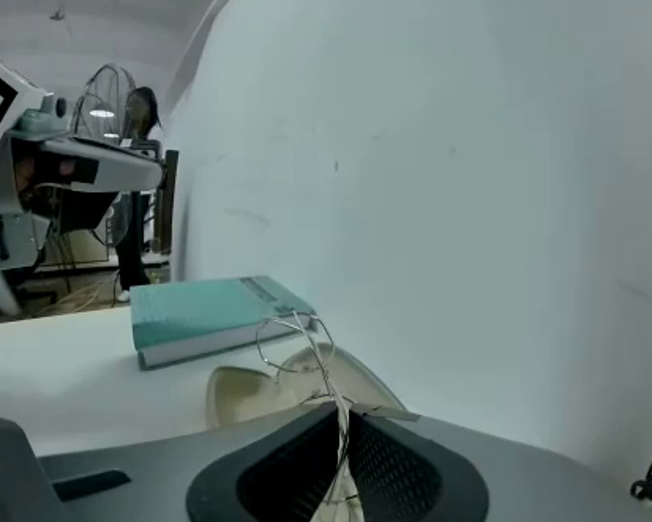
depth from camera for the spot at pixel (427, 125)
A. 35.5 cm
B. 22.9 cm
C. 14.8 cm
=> B
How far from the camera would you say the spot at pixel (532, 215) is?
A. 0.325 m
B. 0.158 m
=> B
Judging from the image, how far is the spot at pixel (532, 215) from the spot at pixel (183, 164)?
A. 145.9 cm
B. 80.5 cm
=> A
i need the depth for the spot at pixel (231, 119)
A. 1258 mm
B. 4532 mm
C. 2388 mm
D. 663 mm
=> D
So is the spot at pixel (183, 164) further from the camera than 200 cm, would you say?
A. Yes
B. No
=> B
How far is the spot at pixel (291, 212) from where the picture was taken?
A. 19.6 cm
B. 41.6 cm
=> B
